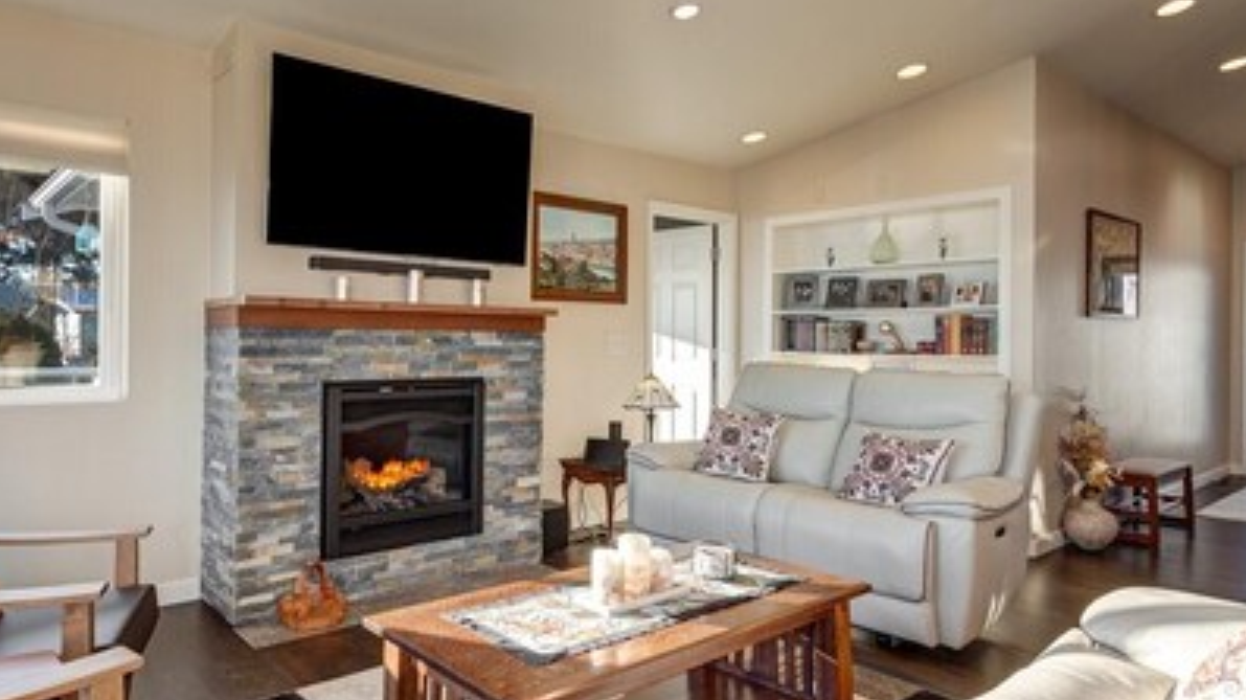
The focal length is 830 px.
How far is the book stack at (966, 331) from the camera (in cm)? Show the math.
Edges: (935, 333), (997, 333)
Real size ≈ 38.7 cm
Size in pixels = 997 - 935 = 62 px
Depth = focal length · real size / size in pixels = 830 · 38.7 / 62 = 518.1 cm
